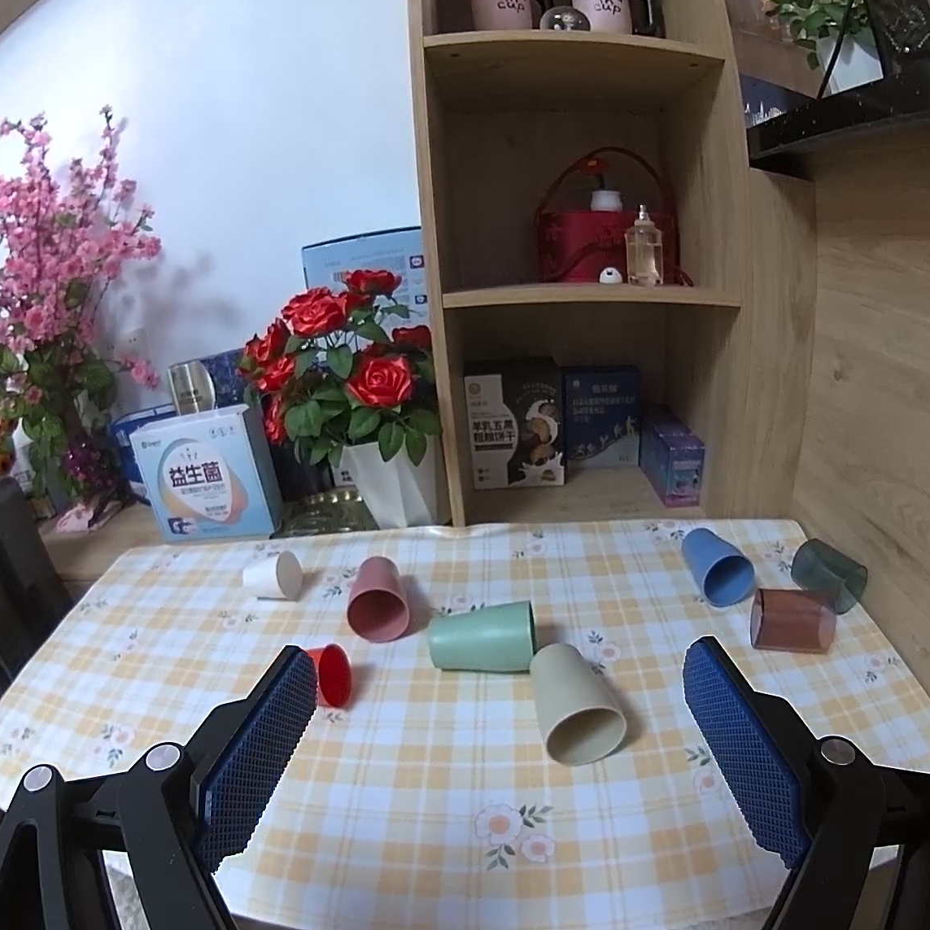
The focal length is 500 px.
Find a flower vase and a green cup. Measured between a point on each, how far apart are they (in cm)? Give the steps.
Flower vase: at (402, 495), depth ≈ 74.7 cm
Green cup: at (492, 638), depth ≈ 48.2 cm
Gap across the image ≈ 20.5 cm
Depth gap = 74.7 − 48.2 = 26.5 cm
Straight-line distance = √(gap across the image² + depth gap²) = √(20.5² + 26.5²) = 33.5 cm
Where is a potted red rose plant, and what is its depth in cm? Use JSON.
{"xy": [351, 406], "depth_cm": 63.1}
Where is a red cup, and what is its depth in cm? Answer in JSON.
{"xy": [329, 660], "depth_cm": 47.6}
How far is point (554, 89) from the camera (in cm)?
60.7
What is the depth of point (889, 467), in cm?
47.0
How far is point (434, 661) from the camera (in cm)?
49.8
